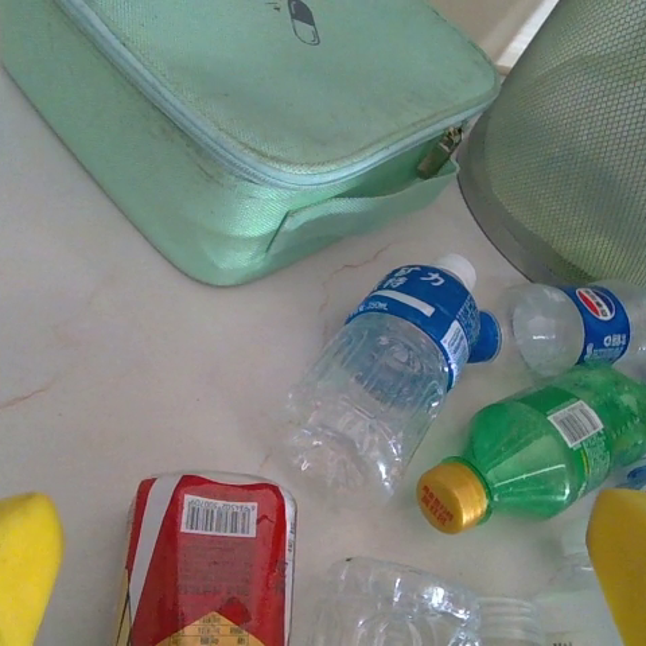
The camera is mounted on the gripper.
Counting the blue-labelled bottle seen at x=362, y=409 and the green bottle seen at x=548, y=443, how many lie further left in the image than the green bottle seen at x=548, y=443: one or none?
one
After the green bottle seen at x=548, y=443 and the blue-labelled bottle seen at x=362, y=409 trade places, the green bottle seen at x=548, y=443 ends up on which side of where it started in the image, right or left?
left
